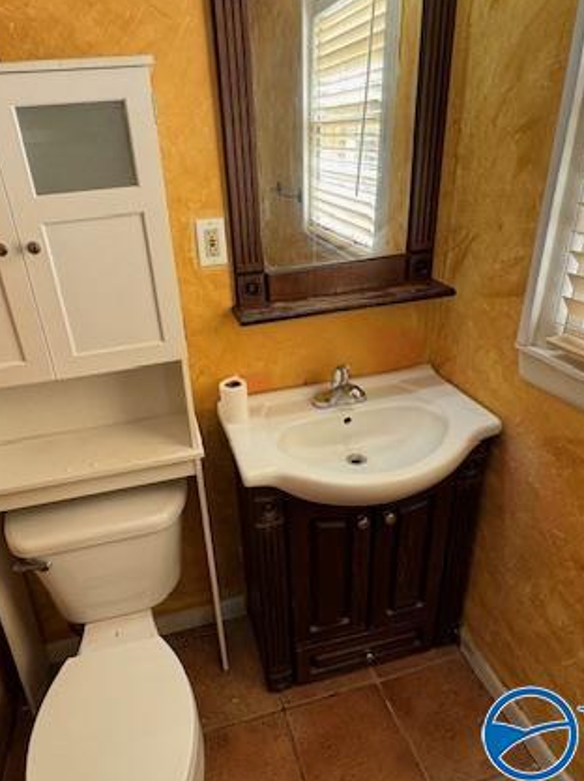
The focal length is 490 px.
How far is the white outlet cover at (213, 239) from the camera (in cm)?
123.1
